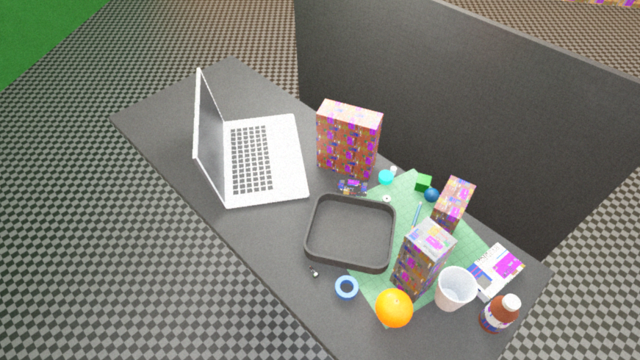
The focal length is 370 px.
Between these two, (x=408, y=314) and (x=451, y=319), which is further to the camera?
(x=451, y=319)

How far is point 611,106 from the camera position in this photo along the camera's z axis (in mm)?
919

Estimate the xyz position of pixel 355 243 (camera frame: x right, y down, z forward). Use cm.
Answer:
(8.8, 15.9, 93.6)

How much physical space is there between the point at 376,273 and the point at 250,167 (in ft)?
1.536

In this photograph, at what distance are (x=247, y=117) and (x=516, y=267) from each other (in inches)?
34.79

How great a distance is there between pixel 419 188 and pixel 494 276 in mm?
292

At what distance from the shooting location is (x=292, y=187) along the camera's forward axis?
103.5 centimetres

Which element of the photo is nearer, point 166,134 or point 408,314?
point 408,314

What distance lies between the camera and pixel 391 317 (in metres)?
0.764

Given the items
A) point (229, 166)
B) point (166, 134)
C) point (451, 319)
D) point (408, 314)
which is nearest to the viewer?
point (408, 314)

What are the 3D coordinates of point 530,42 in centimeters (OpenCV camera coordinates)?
(54.7, -35.7, 97.2)

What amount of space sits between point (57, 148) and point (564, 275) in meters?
3.068

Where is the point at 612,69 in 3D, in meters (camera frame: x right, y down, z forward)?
(0.693, -0.262, 0.886)

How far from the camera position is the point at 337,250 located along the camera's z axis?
924 mm

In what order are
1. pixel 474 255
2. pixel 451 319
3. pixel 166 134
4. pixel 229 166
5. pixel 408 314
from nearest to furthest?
pixel 408 314
pixel 451 319
pixel 474 255
pixel 229 166
pixel 166 134

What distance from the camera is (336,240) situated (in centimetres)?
94.1

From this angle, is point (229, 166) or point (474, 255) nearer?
point (474, 255)

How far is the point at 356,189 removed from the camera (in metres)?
1.045

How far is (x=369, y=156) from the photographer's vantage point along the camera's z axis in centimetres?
98.1

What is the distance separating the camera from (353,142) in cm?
96.4

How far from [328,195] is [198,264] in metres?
1.190

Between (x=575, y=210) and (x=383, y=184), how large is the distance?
24.54 inches

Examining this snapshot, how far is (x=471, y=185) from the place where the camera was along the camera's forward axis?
842 mm
